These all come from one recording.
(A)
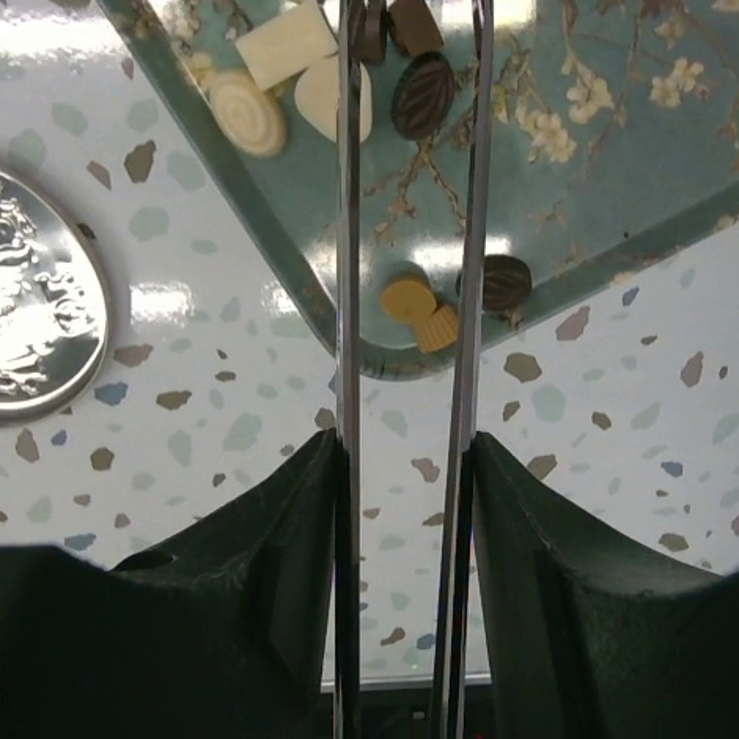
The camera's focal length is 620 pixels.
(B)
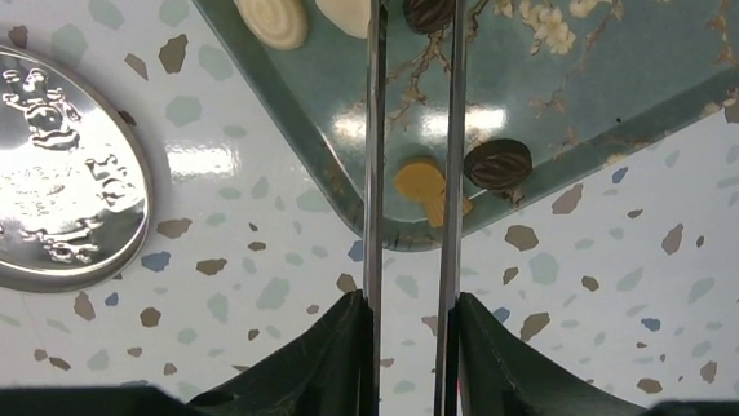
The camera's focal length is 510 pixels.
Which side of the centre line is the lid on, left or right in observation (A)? left
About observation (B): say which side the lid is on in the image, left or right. left
